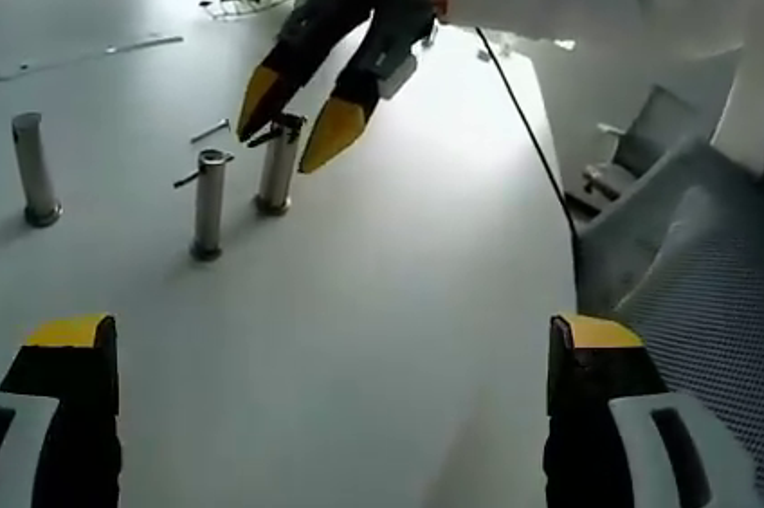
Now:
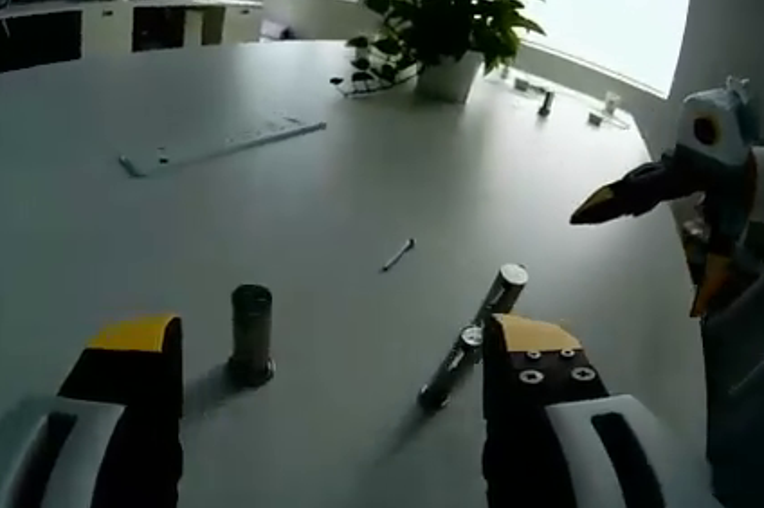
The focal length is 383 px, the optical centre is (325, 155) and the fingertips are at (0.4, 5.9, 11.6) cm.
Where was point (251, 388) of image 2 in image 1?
[40, 229]
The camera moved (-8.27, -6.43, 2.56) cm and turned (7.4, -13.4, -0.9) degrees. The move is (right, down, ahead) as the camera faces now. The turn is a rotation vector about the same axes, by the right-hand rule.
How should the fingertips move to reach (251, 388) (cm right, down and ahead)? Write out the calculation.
Same point in image 1: (40, 229)
Lens distortion: too large to triangulate
Depth ≈ 18.1 cm
Right of the camera ≈ -4.1 cm
Down from the camera ≈ 12.9 cm
From the fingertips = (right, down, depth) - fingertips = (-4.1, 12.9, 18.1) - (0.4, 5.9, 11.6) = (-4.5, 7.0, 6.5) cm
Would the fingertips close on that exact spot? no
